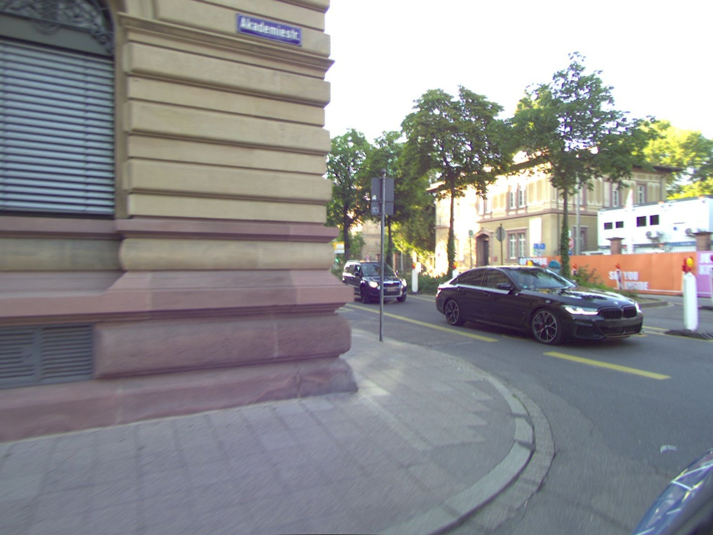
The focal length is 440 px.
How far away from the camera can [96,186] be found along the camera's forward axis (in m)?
4.35

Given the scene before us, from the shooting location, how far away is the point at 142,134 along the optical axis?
163 inches

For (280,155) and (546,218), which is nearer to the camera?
(280,155)

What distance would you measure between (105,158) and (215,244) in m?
1.43

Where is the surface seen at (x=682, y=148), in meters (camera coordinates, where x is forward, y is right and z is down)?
(54.85, 38.57, -13.57)

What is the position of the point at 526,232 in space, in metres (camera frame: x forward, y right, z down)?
(40.40, 15.02, -2.96)

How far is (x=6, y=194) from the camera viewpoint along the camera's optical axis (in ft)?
13.3

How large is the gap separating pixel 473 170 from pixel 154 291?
21.8m

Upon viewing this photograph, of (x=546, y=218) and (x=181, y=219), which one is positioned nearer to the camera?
(x=181, y=219)

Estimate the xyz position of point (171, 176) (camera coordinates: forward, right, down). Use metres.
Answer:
(4.21, -1.81, -0.85)

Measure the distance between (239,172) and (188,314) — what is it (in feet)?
4.87

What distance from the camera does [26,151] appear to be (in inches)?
160

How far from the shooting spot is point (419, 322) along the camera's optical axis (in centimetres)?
1148

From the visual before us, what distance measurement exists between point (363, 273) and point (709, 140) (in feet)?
197

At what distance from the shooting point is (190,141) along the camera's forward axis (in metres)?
4.35

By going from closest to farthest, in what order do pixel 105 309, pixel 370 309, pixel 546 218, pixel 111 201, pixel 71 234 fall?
pixel 105 309
pixel 71 234
pixel 111 201
pixel 370 309
pixel 546 218

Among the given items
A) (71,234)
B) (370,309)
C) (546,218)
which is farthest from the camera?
(546,218)

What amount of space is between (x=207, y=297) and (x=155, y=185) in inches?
45.5

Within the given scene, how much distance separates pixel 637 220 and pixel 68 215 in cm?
3714

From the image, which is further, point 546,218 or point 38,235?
point 546,218

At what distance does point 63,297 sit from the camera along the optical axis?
3605 millimetres

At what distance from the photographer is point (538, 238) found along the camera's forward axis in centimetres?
3896

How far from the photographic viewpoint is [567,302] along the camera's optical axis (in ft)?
26.9
